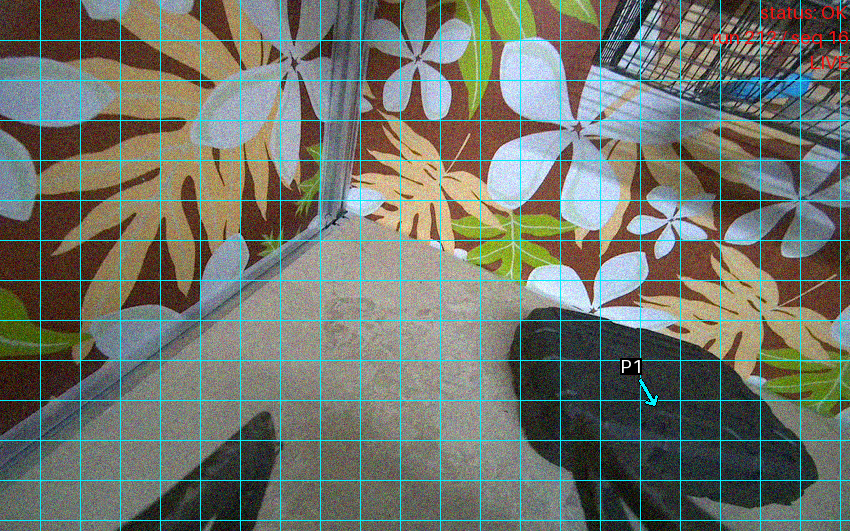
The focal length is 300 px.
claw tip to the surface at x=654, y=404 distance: 0.254 metres.
